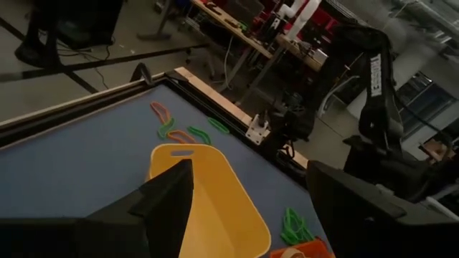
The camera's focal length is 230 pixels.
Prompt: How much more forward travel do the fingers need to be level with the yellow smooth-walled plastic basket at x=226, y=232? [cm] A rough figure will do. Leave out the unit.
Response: 23

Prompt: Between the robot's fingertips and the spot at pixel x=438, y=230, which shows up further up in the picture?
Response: the robot's fingertips

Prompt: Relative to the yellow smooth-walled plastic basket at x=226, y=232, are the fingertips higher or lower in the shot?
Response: higher

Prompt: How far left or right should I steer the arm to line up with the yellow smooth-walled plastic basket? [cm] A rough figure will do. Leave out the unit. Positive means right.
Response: -2

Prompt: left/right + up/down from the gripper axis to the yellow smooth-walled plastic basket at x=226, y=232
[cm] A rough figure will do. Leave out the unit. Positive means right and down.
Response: (-2, 25)

